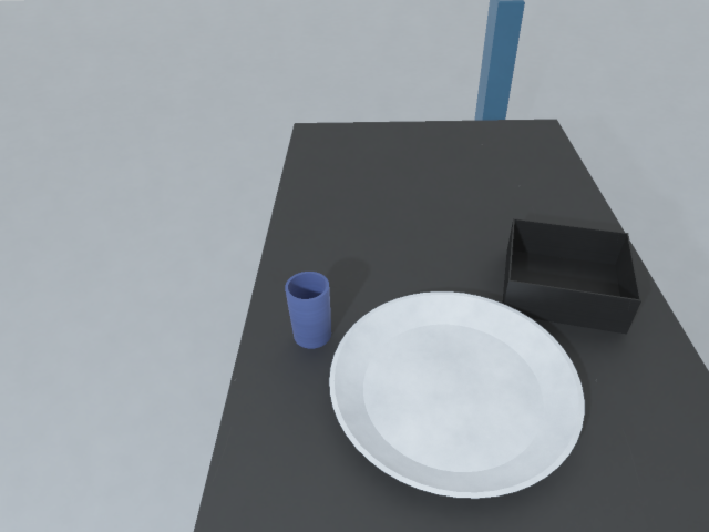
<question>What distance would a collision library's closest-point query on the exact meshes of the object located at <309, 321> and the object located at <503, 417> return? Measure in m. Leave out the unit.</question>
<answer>0.023</answer>
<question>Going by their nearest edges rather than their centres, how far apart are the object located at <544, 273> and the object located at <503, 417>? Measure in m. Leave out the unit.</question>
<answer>0.008</answer>
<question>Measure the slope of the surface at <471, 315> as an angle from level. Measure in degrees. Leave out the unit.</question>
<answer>34</answer>
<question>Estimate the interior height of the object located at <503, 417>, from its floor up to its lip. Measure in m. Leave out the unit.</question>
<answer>0.021</answer>
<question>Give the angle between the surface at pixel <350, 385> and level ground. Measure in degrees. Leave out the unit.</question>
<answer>34</answer>
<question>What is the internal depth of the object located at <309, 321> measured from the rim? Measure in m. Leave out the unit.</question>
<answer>0.075</answer>
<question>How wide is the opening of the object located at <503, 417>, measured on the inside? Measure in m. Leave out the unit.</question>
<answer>0.249</answer>
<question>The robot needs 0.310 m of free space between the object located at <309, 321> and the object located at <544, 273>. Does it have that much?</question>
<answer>No.</answer>
